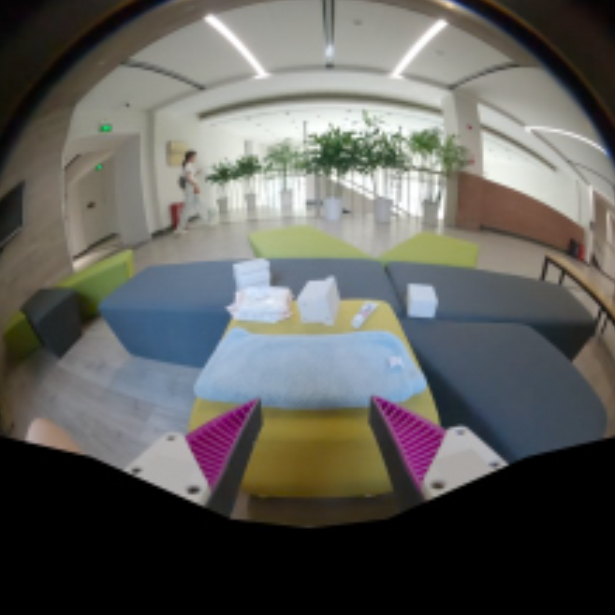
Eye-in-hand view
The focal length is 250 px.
How far is the pale blue-white towel at pixel (310, 366) from where the picture was taken?
A. 8.4 inches
B. 4.4 inches
C. 16.2 inches
C
Checking: how far is point (270, 158) from my camera right now?
A. 118.6 inches
B. 217.4 inches
C. 730.4 inches
D. 398.5 inches
B
Which object, the yellow table at pixel (313, 450) or point (141, 237), has more distance to the camera?
A. the yellow table at pixel (313, 450)
B. point (141, 237)
B
Let me know whether point (318, 436) is farther from the camera than 6 inches.
A. No
B. Yes
B
I'm trying to figure out if point (346, 363) or point (442, 293) is closer to the camera. Which?
A. point (442, 293)
B. point (346, 363)
B
What depth would a depth sensor at the camera report for point (256, 338)?
A. 32.3 inches
B. 19.2 inches
B
Judging from the image, how far is the pale blue-white towel at pixel (310, 366) from the yellow table at pixel (313, 450)?
A. 5.7 inches
B. 9.8 inches
C. 3.3 inches
A
30 inches — is point (369, 335) closer than that to the camera?
A. No
B. Yes
B
